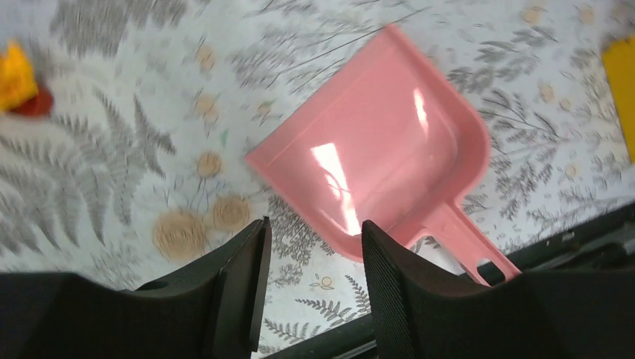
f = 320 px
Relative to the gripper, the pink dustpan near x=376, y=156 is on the right.
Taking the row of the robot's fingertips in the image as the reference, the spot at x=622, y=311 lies below it.
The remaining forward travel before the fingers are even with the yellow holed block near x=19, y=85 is 9.2cm.
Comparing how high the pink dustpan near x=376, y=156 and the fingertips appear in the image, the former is higher.
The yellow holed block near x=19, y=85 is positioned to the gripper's left.
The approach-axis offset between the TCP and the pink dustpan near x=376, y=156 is 9.3cm.
